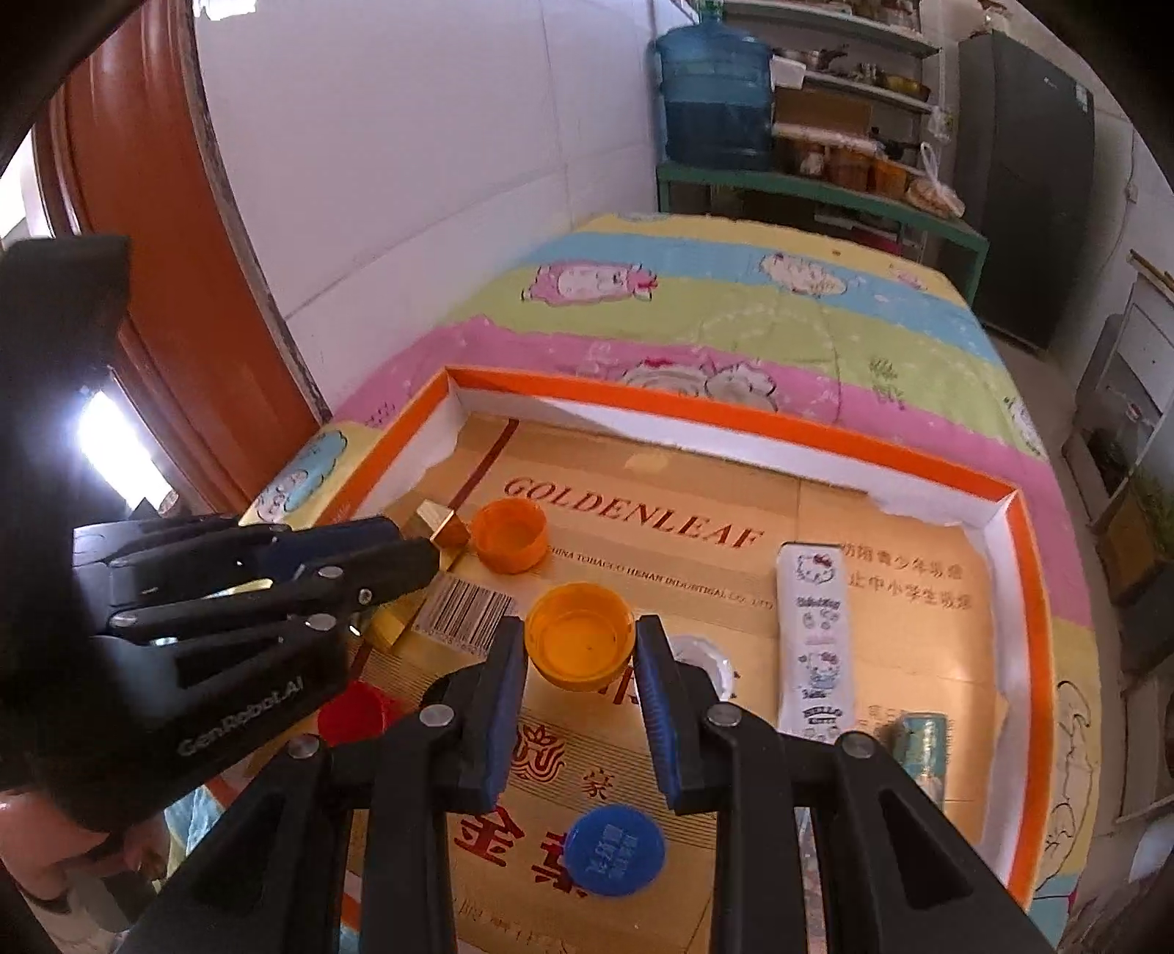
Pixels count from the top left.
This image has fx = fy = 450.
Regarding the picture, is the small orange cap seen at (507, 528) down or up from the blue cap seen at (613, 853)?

up

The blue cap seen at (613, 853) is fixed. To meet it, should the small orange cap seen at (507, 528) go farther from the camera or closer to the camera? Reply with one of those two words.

closer

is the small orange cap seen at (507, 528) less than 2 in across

Yep.

